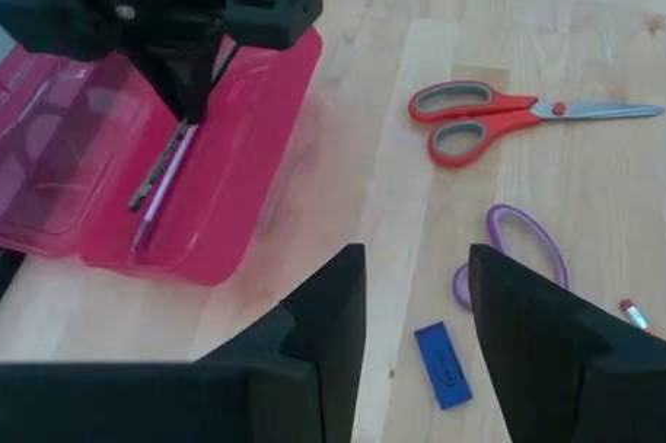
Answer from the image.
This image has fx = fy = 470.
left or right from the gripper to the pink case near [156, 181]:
left
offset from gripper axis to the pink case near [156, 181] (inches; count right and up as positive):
[-7, -3]
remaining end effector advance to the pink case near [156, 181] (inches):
10
